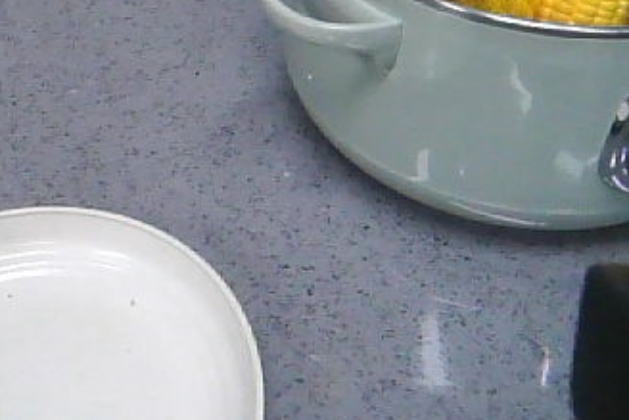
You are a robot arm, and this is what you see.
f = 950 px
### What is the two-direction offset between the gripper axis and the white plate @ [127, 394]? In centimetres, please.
6.0 centimetres left, 18.5 centimetres down

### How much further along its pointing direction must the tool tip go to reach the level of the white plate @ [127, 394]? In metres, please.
0.217 metres

